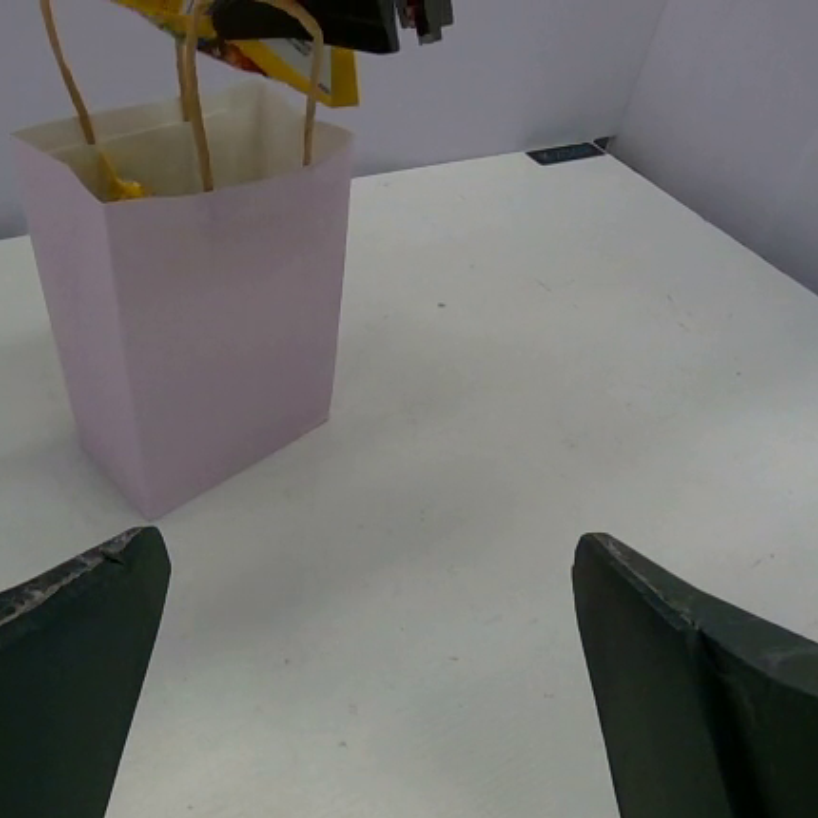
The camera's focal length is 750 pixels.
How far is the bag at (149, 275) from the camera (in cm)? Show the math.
True span ≈ 15.9 cm
Opposite edges: (39, 266), (340, 292)
Span in the image = √((340 - 39)² + (292 - 266)²) = 302 px
Distance = focal length · true span / span in the image = 750 · 15.9 / 302 = 39.5 cm
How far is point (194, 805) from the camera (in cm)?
35.5
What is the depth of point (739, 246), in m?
0.81
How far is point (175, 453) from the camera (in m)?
0.44
